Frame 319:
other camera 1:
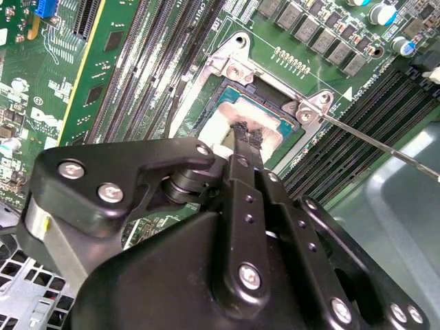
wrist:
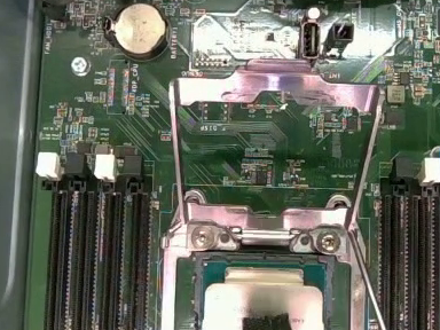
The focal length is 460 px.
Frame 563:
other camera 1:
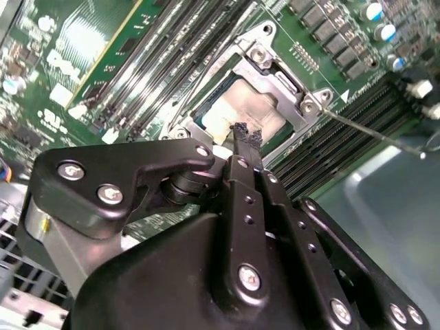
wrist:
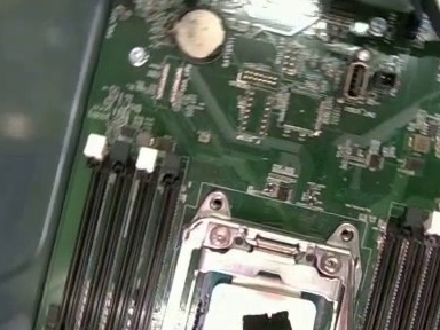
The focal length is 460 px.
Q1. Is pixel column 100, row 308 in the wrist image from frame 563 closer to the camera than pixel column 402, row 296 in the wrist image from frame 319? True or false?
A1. false

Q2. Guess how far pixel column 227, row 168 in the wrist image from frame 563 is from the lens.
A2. 19.1 cm

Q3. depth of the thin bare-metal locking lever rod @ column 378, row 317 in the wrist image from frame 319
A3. 16.4 cm

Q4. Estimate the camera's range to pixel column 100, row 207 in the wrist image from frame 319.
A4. 17.3 cm

